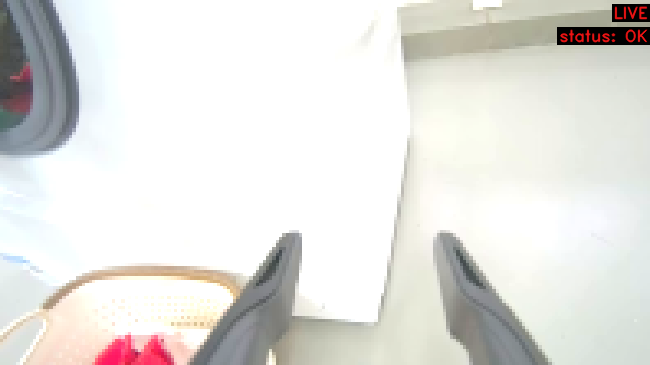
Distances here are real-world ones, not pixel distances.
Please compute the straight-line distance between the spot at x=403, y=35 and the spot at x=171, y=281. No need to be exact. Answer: Just about 74cm.
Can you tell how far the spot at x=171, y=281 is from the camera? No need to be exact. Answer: The depth is 38cm.
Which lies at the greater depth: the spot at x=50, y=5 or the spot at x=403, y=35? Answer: The spot at x=403, y=35, it's more distant.
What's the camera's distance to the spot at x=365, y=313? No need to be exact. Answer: 35cm, roughly.
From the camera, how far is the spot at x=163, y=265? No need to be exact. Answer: I'd say 38cm.
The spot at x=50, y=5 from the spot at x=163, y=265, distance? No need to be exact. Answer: Approximately 27cm.
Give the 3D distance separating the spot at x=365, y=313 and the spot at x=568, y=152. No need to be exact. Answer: approx 42cm
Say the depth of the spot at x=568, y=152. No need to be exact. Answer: 50cm, roughly.
